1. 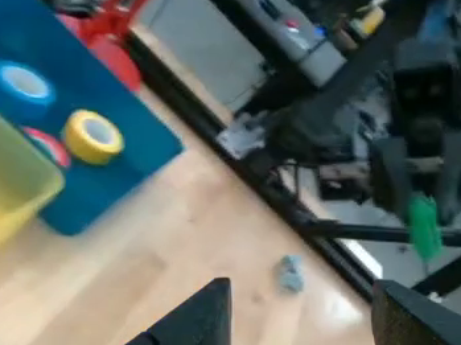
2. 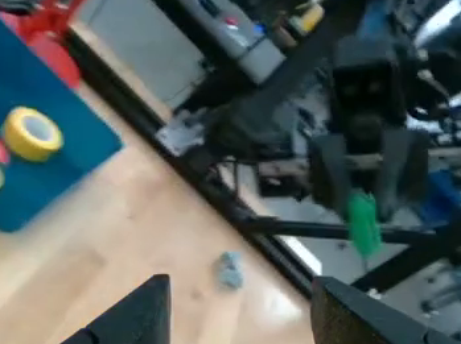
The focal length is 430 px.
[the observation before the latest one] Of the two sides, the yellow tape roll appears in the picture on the left.
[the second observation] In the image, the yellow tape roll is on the left.
